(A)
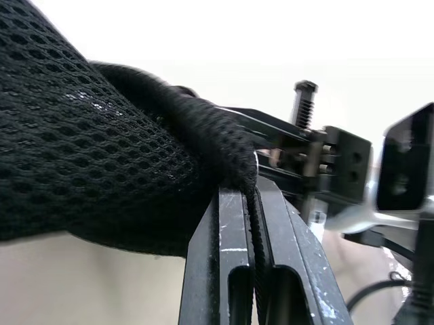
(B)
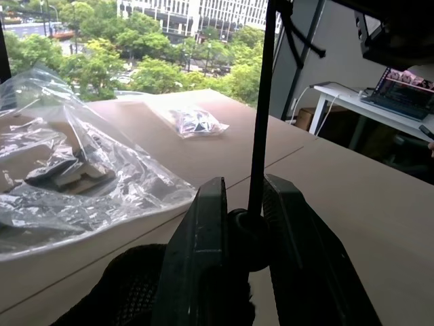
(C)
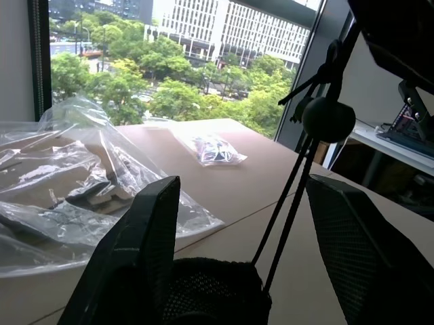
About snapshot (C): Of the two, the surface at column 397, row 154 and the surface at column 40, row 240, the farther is the surface at column 397, row 154.
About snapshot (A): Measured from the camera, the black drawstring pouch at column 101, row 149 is 7.0 centimeters away.
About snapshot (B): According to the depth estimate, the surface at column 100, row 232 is 24.0 centimeters from the camera.
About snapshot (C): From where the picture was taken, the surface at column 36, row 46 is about 56.4 centimeters away.
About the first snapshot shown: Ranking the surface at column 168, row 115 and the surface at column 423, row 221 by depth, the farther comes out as the surface at column 423, row 221.
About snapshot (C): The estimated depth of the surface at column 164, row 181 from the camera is 9.9 centimeters.
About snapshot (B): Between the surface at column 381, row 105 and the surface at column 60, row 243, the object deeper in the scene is the surface at column 381, row 105.
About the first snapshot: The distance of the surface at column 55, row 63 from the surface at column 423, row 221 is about 16.6 centimeters.
